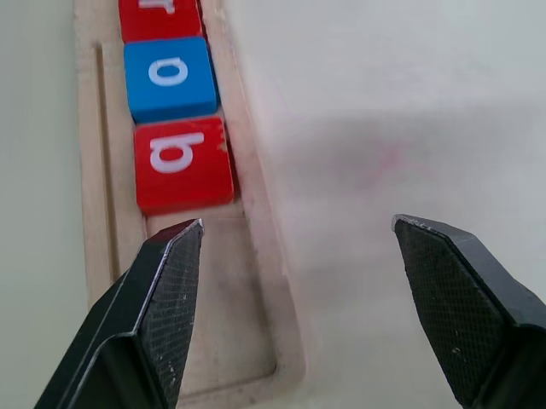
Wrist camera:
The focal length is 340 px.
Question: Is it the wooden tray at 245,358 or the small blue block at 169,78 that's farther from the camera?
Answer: The small blue block, by depth.

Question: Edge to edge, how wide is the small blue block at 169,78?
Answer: About 31 millimetres across.

